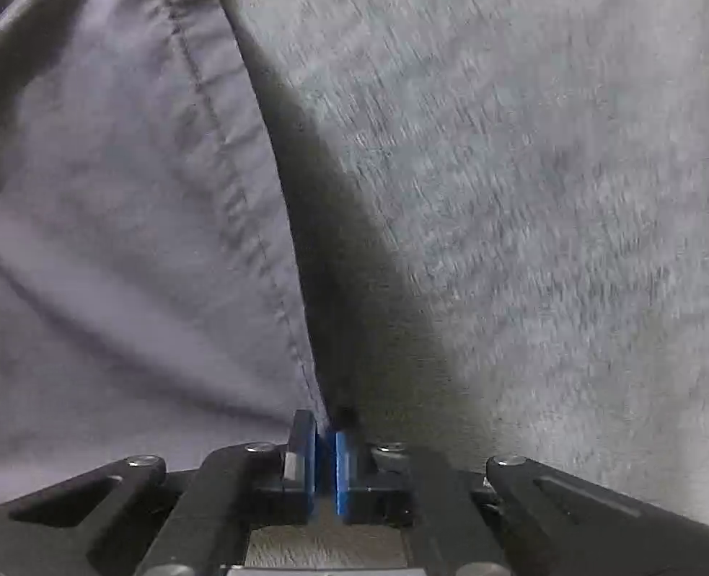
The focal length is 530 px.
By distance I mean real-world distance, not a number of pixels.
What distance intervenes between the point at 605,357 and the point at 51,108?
23.4cm

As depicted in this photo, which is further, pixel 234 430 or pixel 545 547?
pixel 234 430

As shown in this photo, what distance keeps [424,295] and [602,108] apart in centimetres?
7.1

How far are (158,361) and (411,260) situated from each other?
10.2cm

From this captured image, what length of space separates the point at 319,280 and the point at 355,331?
19 mm

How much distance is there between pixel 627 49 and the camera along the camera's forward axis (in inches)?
4.75

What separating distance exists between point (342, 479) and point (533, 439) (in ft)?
0.214

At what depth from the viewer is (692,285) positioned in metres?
0.116

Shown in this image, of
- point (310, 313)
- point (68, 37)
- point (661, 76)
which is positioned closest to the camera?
point (661, 76)

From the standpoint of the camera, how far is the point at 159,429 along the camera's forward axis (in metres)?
0.190

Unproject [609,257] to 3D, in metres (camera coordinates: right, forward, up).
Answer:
(0.065, 0.125, 0.008)

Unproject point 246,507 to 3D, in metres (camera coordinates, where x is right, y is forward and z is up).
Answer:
(-0.017, 0.080, -0.035)

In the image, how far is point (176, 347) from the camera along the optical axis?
0.182 meters

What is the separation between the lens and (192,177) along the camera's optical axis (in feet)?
0.567

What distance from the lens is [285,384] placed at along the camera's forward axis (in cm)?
17.0

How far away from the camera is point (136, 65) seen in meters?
0.178

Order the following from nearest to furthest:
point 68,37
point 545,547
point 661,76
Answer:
point 545,547 < point 661,76 < point 68,37

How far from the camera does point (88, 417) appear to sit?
0.199 metres

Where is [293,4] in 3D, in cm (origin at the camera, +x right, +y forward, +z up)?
(-1.9, 15.9, 9.4)

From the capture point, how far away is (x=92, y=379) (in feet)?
0.660

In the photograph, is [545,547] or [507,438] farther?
[507,438]

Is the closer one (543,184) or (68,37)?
(543,184)
